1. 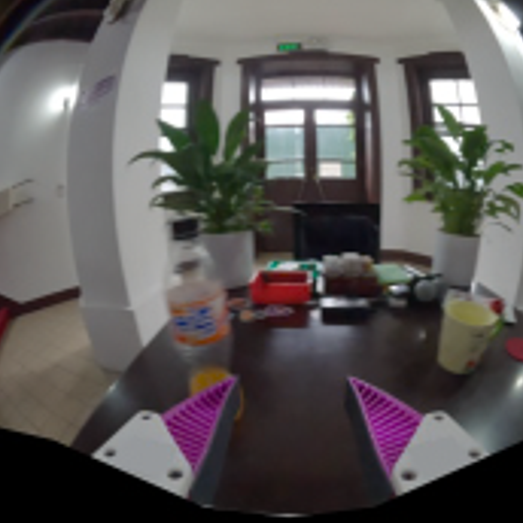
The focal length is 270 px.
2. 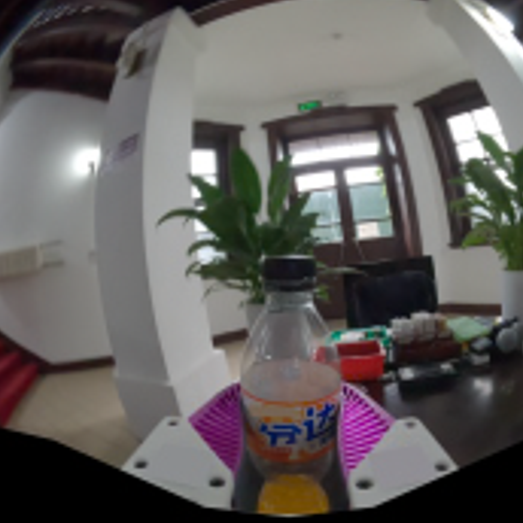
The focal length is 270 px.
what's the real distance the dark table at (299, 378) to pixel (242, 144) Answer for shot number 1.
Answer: The distance is about 144.8 in.
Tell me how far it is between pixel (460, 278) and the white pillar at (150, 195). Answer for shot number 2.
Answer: roughly 141.5 in
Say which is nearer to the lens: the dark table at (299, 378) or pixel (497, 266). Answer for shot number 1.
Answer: That's the dark table at (299, 378).
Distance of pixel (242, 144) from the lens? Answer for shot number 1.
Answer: Roughly 138.9 in from the viewpoint.
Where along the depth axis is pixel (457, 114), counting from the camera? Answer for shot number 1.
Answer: Close to 93.7 in.
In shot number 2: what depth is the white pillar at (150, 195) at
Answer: I'd say 50.2 in.
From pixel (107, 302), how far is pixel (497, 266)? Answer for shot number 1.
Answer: Looks like 89.8 in.
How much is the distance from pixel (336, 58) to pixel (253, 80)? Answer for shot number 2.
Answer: My estimate is 45.5 in.
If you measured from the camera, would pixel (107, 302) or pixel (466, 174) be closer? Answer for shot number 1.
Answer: Pixel (466, 174), by the look of it.
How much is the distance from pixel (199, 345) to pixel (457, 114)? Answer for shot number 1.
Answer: 157.1 in
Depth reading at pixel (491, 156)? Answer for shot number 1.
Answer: 39.8 in from the camera.
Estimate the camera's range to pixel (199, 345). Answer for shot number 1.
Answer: Looks like 9.8 in.
